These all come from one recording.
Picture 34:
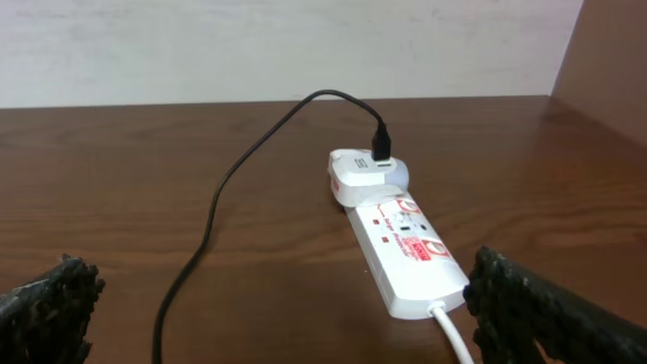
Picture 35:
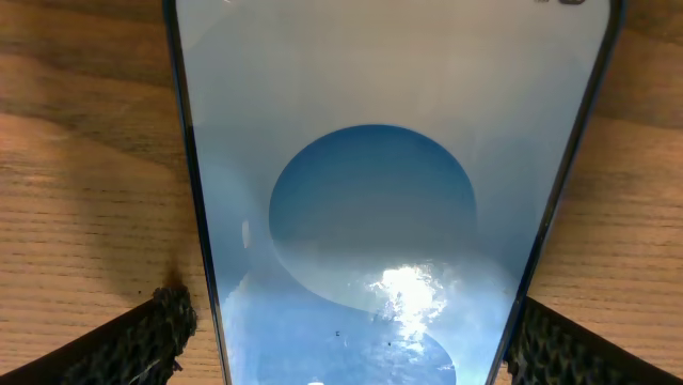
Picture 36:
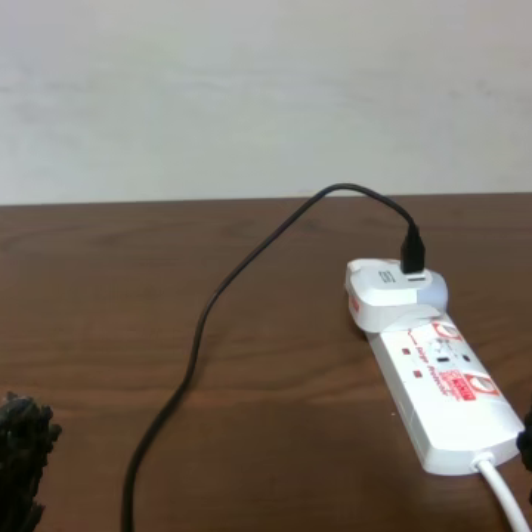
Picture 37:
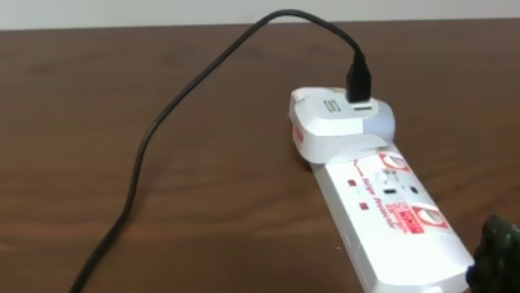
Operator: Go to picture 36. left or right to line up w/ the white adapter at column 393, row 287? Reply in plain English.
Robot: Aligning the TCP with the white adapter at column 393, row 287 requires a shift to the right.
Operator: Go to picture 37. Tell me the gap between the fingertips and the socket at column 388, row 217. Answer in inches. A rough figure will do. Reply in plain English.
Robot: The separation between the fingertips and the socket at column 388, row 217 measures 9 in.
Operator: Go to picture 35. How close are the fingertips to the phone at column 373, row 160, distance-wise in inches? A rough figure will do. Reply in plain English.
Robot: From the end effector fingertips to the phone at column 373, row 160 it is 2 in.
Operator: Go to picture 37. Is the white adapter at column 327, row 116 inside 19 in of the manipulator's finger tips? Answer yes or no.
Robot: Yes.
